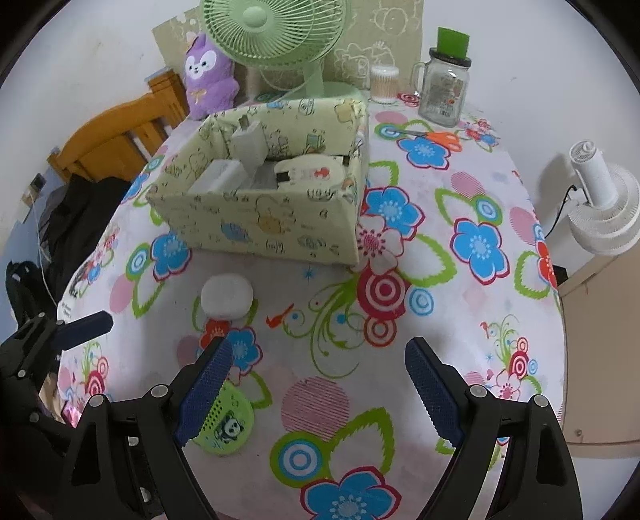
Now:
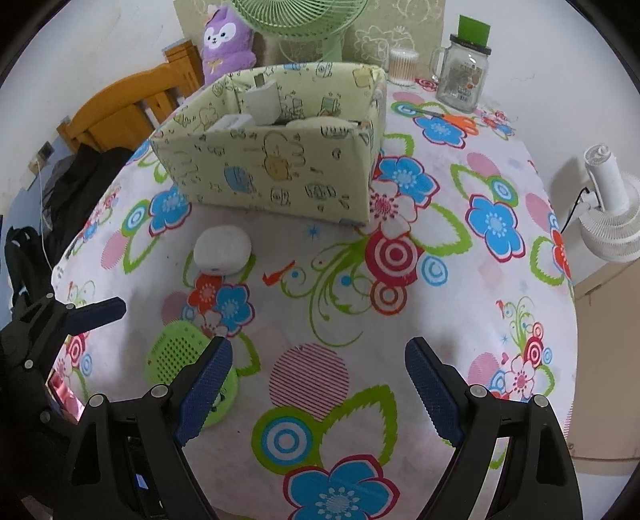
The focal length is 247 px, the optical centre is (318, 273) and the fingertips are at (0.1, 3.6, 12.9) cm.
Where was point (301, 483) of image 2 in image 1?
[315, 494]
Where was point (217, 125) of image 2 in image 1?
[208, 174]
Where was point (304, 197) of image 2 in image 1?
[297, 247]
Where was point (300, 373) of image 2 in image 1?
[307, 403]
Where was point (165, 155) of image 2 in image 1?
[162, 210]
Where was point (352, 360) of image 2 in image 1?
[351, 388]
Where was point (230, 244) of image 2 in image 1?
[234, 292]
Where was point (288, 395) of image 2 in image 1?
[298, 421]
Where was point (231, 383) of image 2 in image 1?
[247, 414]
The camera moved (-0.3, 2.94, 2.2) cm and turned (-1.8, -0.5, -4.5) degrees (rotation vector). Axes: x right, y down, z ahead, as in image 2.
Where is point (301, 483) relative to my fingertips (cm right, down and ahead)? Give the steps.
Match in image 1: (315, 494)
Lens distortion: too large to triangulate
Depth ≈ 13.3 cm
Right of the camera ≈ -1.2 cm
Down from the camera ≈ 15.6 cm
Offset = (right, down, depth) − fingertips = (-1.2, 15.6, 13.3) − (0.1, 3.6, 12.9) = (-1.3, 12.0, 0.4) cm
Between the fingers? no
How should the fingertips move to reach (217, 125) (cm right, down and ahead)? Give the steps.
Match in image 1: (208, 174)
Lens distortion: too large to triangulate
Depth ≈ 21.1 cm
Right of the camera ≈ -10.7 cm
Down from the camera ≈ -15.7 cm
Offset = (right, down, depth) − fingertips = (-10.7, -15.7, 21.1) − (0.1, 3.6, 12.9) = (-10.8, -19.3, 8.2) cm
Between the fingers? no
